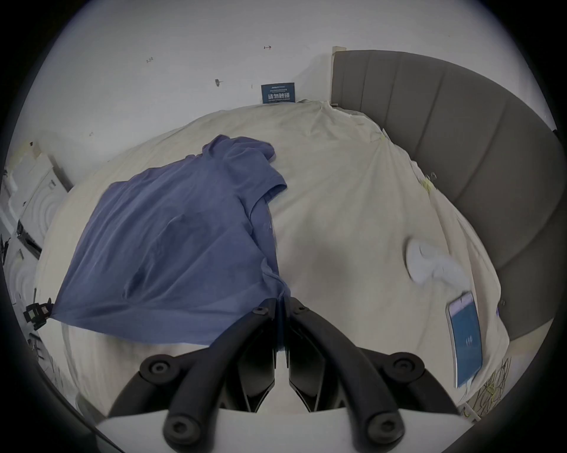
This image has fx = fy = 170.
**What's the depth of the spot at (155, 123) in this frame in meters?**
0.658 m

**distance the spot at (290, 308) and the spot at (182, 145)
In meters, please.**
0.607 m

**depth of the spot at (205, 111) relative to the spot at (290, 308), how much more
In meters, please.**
0.621 m

**From the camera, how far is the spot at (182, 145) in meters?**
0.464 m

**What distance separates the spot at (288, 236) from the camera in meters?**
0.226 m

**How far into the scene is the spot at (152, 306), counting from the camera in meters?**
0.165 m

